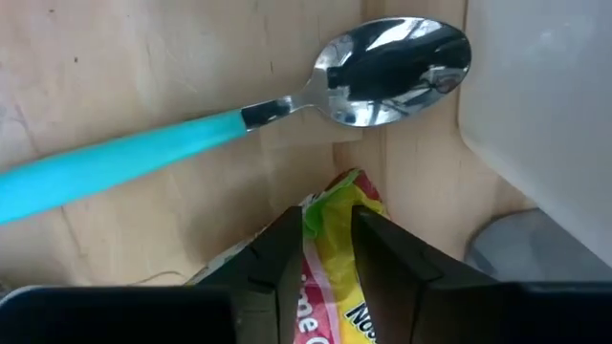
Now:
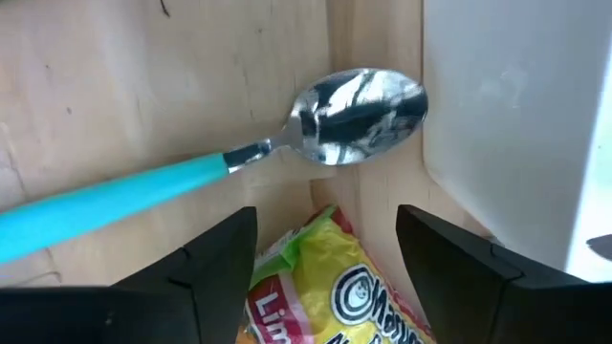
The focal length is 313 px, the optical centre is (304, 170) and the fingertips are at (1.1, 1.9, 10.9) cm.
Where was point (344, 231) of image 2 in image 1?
[369, 197]
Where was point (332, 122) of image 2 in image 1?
[364, 78]
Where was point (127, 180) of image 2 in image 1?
[140, 137]
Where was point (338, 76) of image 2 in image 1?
[372, 27]
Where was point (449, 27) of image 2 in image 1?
out of view
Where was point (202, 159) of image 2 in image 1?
[218, 116]
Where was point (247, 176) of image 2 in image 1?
[266, 137]
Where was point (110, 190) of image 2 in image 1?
[122, 148]
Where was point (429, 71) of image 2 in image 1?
[474, 22]
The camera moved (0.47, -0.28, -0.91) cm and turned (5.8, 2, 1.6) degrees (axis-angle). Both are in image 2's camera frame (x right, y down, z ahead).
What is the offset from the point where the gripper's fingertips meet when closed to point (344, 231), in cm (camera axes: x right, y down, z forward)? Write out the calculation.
In image 1: (369, 197)
Lens distortion: small
Corrected for the turn = (369, 197) rotated by (-5.8, -2, -1.6) degrees = (360, 227)
Disparity in x = 360 - 344 = 16 px
Pixels from centre = 360 - 304 = 56 px
Depth = (focal length * move right - pixels from centre * move ahead) / disparity = (313 * 0.47 - 56 * (-0.91)) / 16 = (147.11 - (-50.96)) / 16 = 198.07 / 16 = 12.4 cm
Right of the camera = (x - centre x) * depth / focal length = (344 - 304) * 12.4 / 313 = 1.6 cm
Down from the camera = (y - centre y) * depth / focal length = (231 - 170) * 12.4 / 313 = 2.4 cm
From the fingertips = (right, down, depth) - fingertips = (1.6, 2.4, 12.4) - (1.1, 1.9, 10.9) = (0.5, 0.5, 1.5) cm
Between the fingers? maybe
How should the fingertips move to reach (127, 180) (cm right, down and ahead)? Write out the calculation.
In image 1: (140, 137)
Lens distortion: small
Corrected for the turn = (140, 137) rotated by (-5.8, -2, -1.6) degrees = (126, 173)
Disparity in y = 173 - 180 = -7 px, too small to triangulate
Depth: about 12.1 cm
Right of the camera = (x - centre x) * depth / focal length = (127 - 304) * 12.1 / 313 = -6.8 cm
Down from the camera = (y - centre y) * depth / focal length = (180 - 170) * 12.1 / 313 = 0.4 cm
From the fingertips = (right, down, depth) - fingertips = (-6.8, 0.4, 12.1) - (1.1, 1.9, 10.9) = (-7.9, -1.5, 1.2) cm
Between the fingers? no
